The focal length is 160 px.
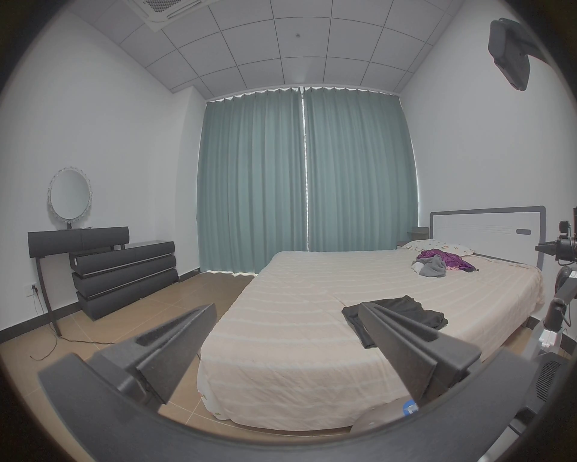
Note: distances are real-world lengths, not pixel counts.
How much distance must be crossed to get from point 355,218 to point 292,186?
0.93 m

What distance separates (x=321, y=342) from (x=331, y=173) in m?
1.97

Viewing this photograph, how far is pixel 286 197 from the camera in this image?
203.3 centimetres

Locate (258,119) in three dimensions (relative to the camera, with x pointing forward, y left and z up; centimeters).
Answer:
(200.1, 43.8, 167.5)

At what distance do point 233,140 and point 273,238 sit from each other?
5.157 feet

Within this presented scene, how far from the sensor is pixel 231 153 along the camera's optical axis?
206.6cm

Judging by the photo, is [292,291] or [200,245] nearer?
[292,291]

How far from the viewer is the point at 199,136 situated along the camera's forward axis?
2.04m

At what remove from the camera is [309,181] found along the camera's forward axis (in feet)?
6.51

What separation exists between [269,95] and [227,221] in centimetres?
208.4

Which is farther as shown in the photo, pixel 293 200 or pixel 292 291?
pixel 293 200

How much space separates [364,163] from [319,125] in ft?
2.70

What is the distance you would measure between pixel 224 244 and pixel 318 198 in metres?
1.47

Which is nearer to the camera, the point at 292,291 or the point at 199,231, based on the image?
the point at 292,291

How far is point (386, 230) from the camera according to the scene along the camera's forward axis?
194.0 centimetres

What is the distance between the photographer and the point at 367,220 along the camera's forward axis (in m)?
1.95

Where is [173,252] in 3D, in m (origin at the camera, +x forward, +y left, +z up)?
(1.753, 1.506, -0.279)

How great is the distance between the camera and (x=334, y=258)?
137.5 centimetres

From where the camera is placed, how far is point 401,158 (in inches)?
72.29

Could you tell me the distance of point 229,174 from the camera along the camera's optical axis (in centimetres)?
208.5

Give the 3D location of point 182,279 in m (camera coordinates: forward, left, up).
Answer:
(1.807, 1.423, -0.651)
